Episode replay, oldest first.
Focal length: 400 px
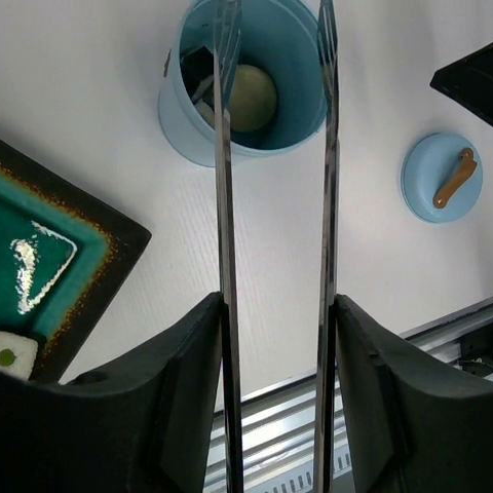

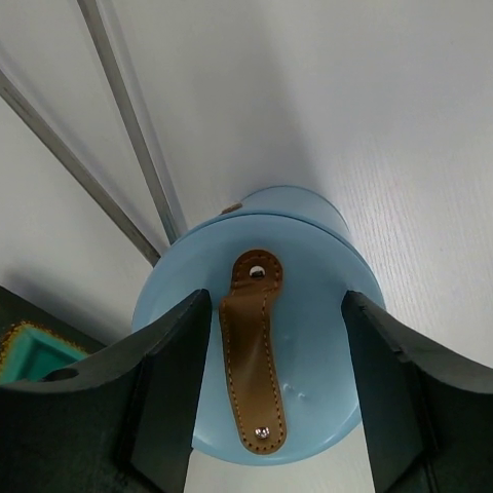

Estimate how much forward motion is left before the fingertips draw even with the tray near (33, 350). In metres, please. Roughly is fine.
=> 0.07 meters
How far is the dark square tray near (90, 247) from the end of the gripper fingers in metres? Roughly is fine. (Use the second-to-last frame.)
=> 0.27 meters
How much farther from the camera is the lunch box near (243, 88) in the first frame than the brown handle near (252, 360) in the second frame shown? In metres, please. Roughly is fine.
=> 0.19 meters
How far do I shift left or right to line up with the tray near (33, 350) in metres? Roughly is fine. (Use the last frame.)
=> 0.22 meters left
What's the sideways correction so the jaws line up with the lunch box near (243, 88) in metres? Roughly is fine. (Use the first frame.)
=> 0.04 meters left
